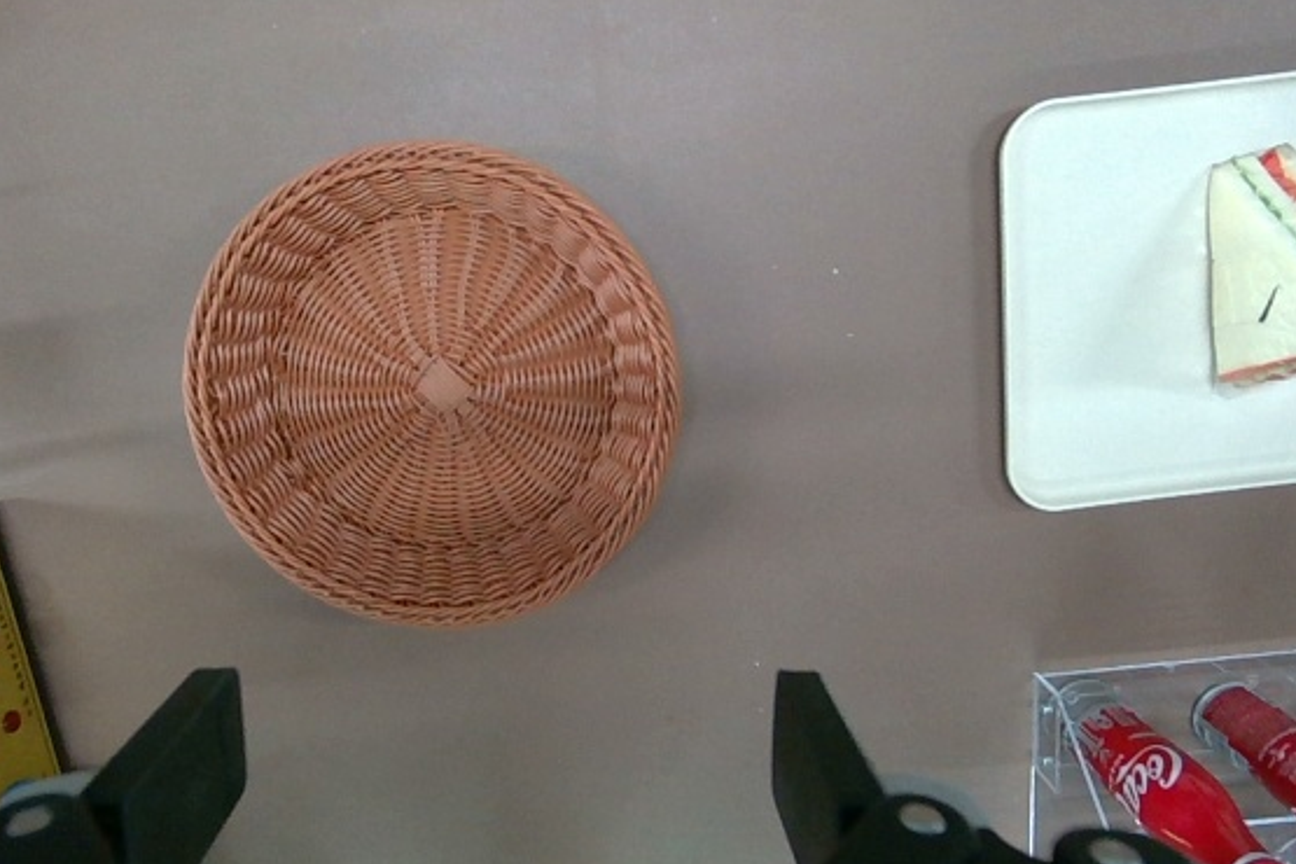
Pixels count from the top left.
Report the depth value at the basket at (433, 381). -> About 57.6 centimeters.
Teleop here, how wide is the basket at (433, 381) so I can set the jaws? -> About 29.0 centimeters.
